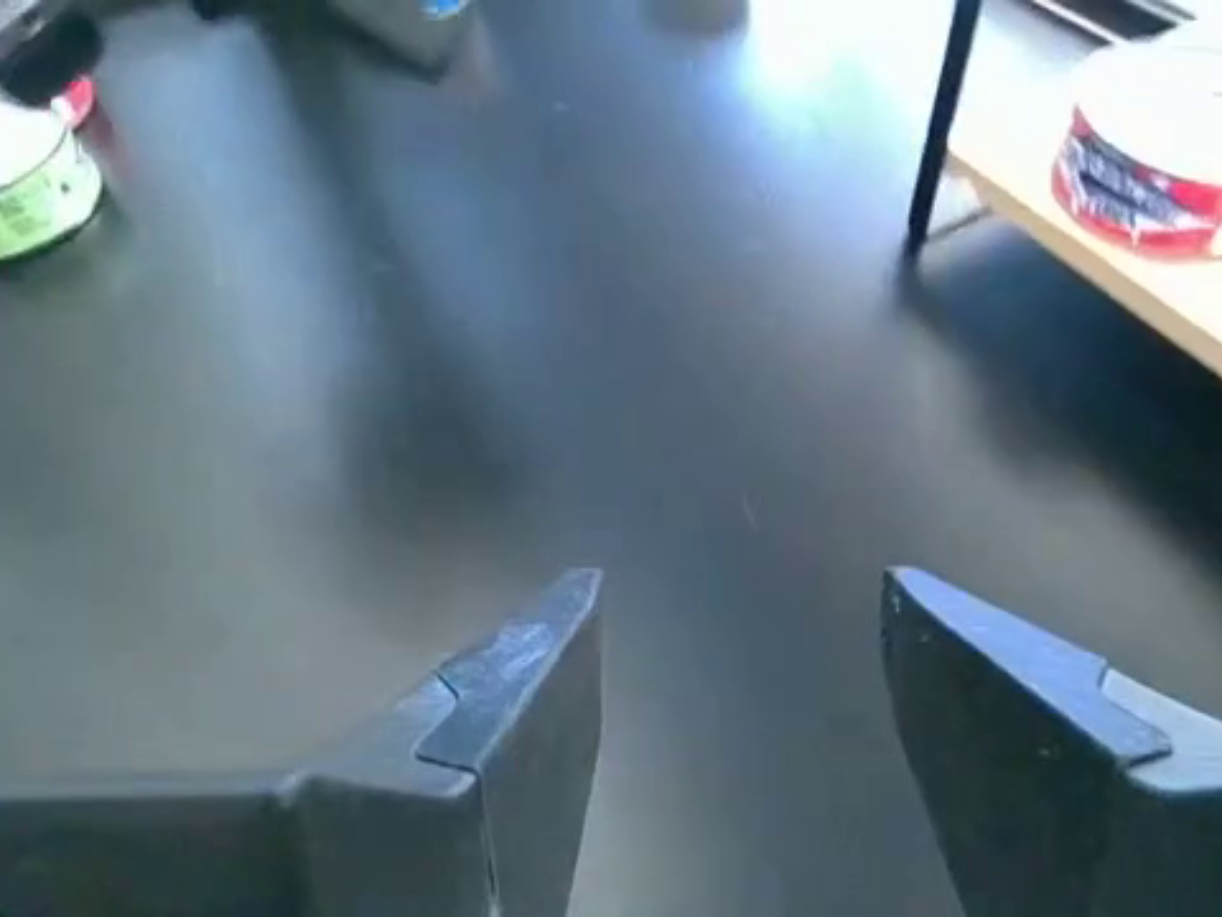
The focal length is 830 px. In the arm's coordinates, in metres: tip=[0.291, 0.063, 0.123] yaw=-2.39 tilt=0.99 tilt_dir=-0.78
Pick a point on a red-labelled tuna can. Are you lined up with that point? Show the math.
Red-labelled tuna can: at (1202, 143)
Going straight down, the gripper lands at: (748, 834)
Offset right in the image ≈ 0.157 m
Offset up in the image ≈ 0.193 m
Image right, in the arm's axes = (cos(yaw), sin(yaw)) = (cos(-2.39), sin(-2.39)) = (-0.731, -0.683)
Image up, in the arm's axes = (-sin(yaw), cos(yaw)) = (0.683, -0.731)
Move = offset right · image right + offset up · image up = 0.157 · (-0.731, -0.683) + 0.193 · (0.683, -0.731) = (0.017, -0.248) m
New position = tip + move = (0.291, 0.063) + (0.017, -0.248) = (0.308, -0.185) m
Length of the move = √(0.017² + (-0.248)²) = 0.249 m
Lined up (within 0.02 m)? 0.249 ≥ 0.02, so no
